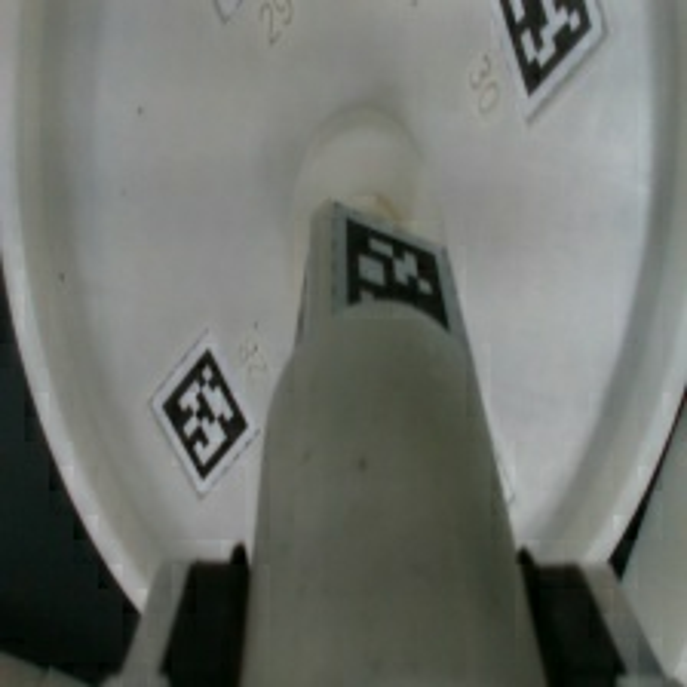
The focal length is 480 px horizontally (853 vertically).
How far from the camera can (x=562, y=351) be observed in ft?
0.530

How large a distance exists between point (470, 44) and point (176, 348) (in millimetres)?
106

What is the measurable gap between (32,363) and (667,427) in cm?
20.6

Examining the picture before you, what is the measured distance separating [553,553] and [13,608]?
0.199 meters

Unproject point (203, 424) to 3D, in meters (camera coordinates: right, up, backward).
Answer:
(-0.049, -0.017, -0.164)

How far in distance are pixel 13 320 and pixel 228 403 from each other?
0.217 feet

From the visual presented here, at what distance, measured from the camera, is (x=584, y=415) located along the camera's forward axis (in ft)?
0.547

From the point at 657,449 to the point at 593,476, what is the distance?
0.021 meters

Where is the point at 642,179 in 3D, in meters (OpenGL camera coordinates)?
(0.091, 0.028, -0.151)

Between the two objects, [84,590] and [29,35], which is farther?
[84,590]

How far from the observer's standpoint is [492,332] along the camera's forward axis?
6.30 inches

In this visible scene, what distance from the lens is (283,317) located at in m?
0.157

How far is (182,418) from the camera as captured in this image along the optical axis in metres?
0.163

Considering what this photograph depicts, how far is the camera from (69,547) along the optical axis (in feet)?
0.573

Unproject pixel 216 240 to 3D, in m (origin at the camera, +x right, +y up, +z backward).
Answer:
(-0.041, 0.017, -0.152)

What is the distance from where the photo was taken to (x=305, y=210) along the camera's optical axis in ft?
0.494

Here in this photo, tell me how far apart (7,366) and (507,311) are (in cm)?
16.5

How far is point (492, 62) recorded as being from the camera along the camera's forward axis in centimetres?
14.3

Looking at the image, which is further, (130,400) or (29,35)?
(130,400)

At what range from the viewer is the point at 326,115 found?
5.69 inches
